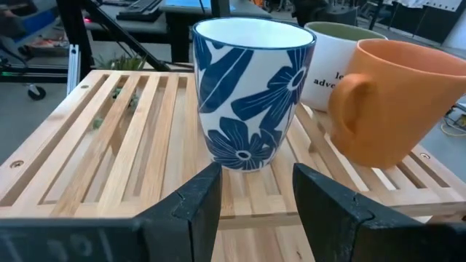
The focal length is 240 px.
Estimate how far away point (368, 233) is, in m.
0.054
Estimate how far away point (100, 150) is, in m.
0.213
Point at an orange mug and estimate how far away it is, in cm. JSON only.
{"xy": [400, 102], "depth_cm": 17.7}
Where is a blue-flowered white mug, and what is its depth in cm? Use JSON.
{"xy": [250, 94], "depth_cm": 14.6}
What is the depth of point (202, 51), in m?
0.145
